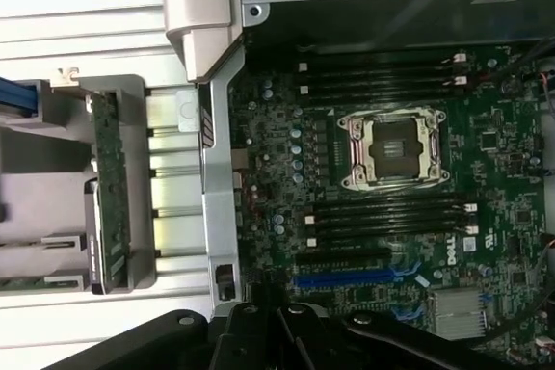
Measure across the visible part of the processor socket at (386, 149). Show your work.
True span ≈ 8.4 cm
Opposite edges: (349, 152), (438, 146)
Span in the image = sqrt((438 - 349)^2 + (152 - 146)^2) = 89 px
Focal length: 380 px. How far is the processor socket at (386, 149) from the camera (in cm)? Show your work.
Depth = focal length * true span / span in the image = 380 * 8.4 / 89 = 35.9 cm
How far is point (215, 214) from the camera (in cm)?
20.4
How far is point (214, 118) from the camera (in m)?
0.22
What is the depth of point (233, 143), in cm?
35.2
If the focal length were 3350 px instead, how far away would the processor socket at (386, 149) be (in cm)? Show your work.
Depth = focal length * true span / span in the image = 3350 * 8.4 / 89 = 316.2 cm
